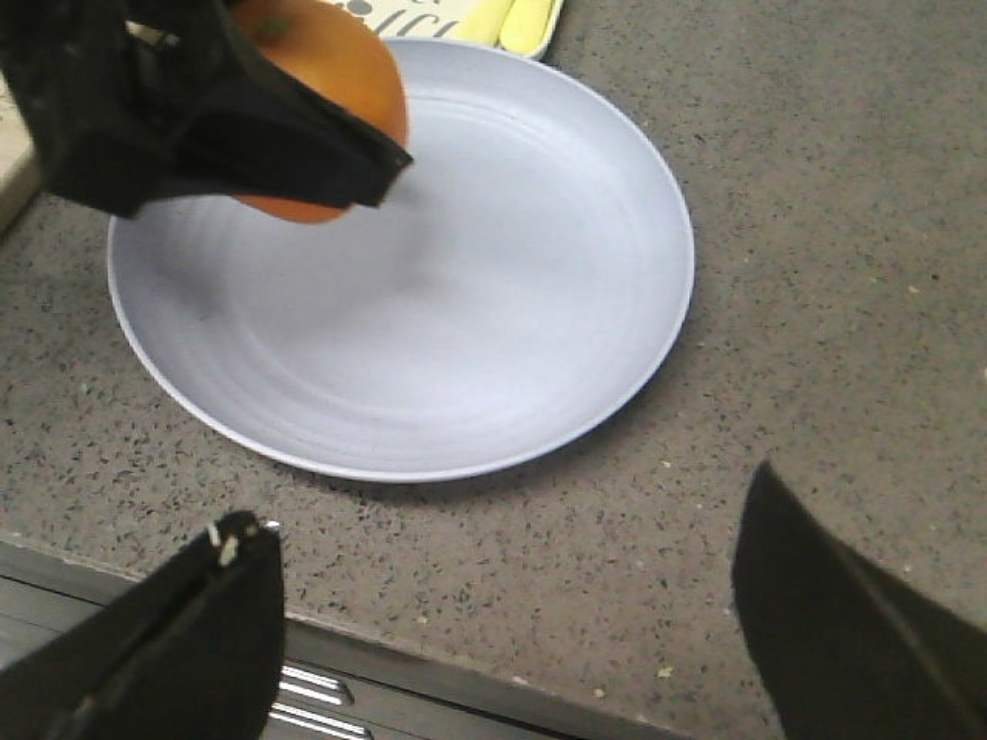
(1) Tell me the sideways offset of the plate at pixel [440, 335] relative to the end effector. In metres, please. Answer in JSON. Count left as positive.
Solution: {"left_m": 0.024}
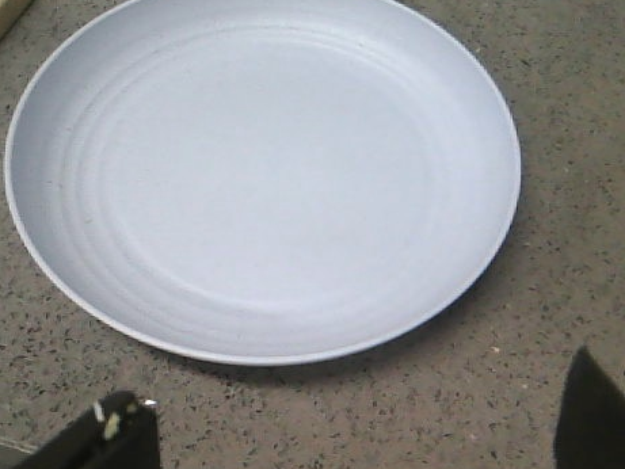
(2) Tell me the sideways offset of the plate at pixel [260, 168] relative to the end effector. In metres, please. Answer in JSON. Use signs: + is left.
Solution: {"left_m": 0.043}
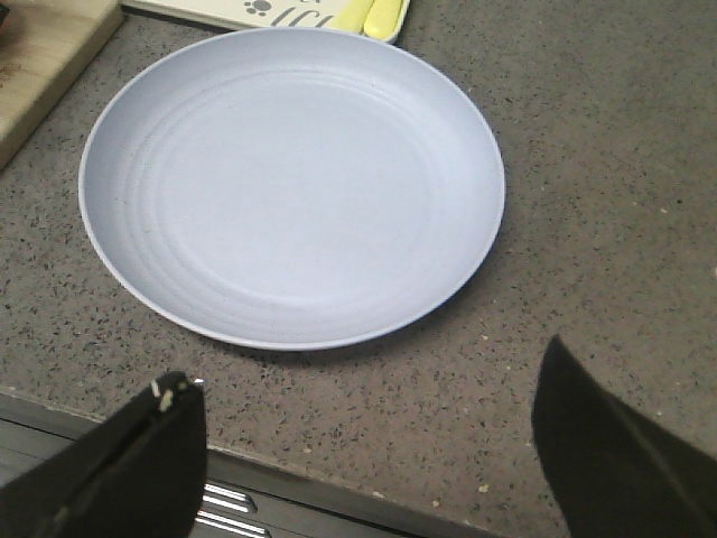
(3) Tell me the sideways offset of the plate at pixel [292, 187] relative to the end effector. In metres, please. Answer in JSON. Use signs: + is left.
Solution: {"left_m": 0.041}
